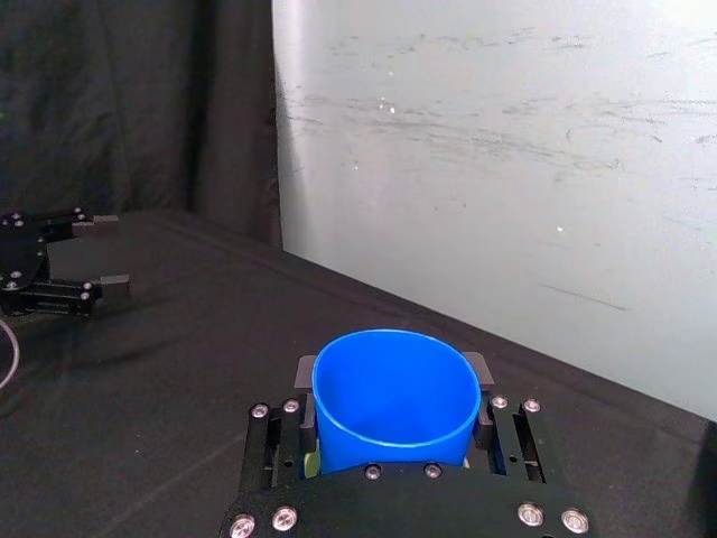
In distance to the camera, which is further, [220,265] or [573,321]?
[573,321]

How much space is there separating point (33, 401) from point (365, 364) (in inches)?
11.45

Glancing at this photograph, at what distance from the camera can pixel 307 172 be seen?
95.7 cm

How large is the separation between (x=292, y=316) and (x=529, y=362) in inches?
9.18

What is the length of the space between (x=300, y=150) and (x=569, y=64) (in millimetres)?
561

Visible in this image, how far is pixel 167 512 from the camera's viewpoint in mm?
248

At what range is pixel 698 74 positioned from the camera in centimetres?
47.3

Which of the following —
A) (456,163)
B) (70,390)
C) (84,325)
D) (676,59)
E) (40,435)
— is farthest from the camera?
(456,163)

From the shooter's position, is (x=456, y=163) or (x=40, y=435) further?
(x=456, y=163)

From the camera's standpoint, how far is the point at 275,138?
2.770ft

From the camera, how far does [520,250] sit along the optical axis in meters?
0.672

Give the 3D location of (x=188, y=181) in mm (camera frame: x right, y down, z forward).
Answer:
(-326, -178, 823)

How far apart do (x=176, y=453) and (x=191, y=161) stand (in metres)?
0.646

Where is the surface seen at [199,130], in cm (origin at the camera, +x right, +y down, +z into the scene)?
(-29.7, -26.5, 80.1)

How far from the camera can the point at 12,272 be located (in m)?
0.292

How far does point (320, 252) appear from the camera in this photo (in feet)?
3.303

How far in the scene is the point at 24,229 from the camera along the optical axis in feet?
1.061

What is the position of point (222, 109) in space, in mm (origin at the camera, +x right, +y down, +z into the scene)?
(-255, -303, 797)

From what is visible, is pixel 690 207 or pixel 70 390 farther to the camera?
pixel 690 207

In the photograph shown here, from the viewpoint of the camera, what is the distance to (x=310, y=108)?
0.895 metres

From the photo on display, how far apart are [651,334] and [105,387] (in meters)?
0.629

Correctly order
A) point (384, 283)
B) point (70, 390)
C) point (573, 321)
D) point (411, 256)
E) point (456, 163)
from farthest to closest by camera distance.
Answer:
point (384, 283) > point (411, 256) > point (456, 163) > point (573, 321) > point (70, 390)

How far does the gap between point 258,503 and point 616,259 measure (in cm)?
59.8
